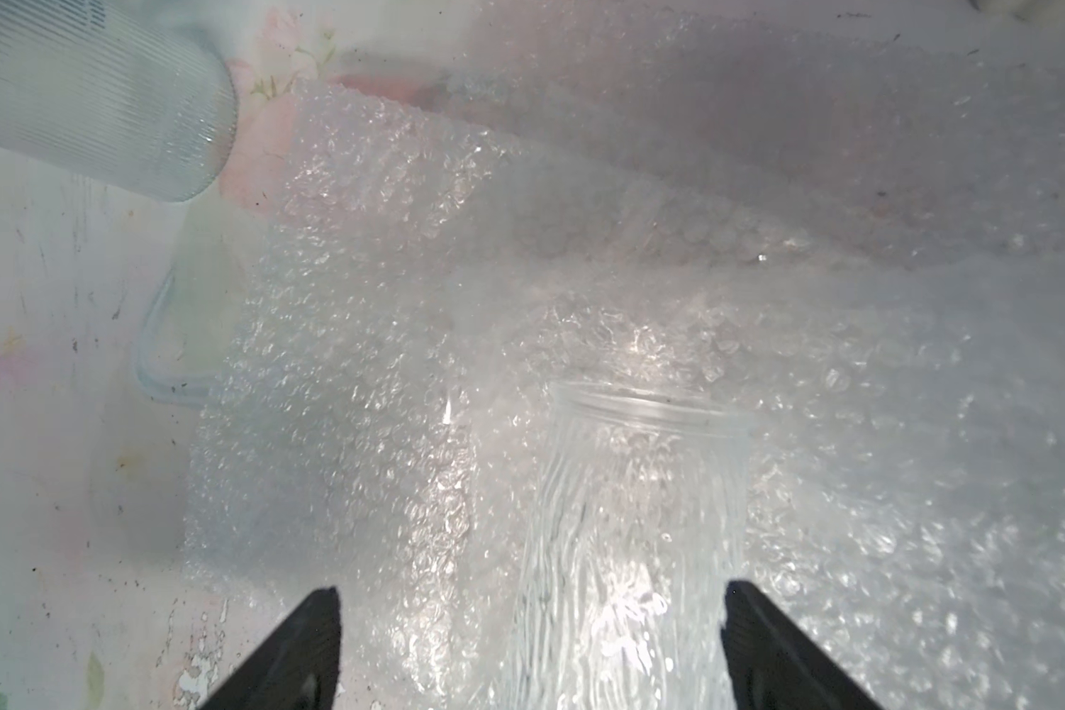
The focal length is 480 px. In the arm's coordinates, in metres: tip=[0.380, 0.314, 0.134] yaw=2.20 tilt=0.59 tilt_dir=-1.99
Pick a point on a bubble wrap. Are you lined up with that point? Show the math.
Bubble wrap: pixel (965, 398)
Spot straight below the gripper: (609, 469)
Gap right in the image ≈ 0.127 m
Gap up in the image ≈ 0.033 m
Image right, in the arm's axes = (cos(yaw), sin(yaw)) = (cos(2.20), sin(2.20)) = (-0.589, 0.808)
Image up, in the arm's axes = (-sin(yaw), cos(yaw)) = (-0.808, -0.589)
Move = gap right × image right + gap up × image up = 0.127 × (-0.589, 0.808) + 0.033 × (-0.808, -0.589) = (-0.101, 0.083) m
Target = tip + move = (0.380, 0.314) + (-0.101, 0.083) = (0.279, 0.397) m
Length of the move = √((-0.101)² + 0.083²) = 0.131 m
Lined up (within 0.02 m)? 0.131 ≥ 0.02, so no
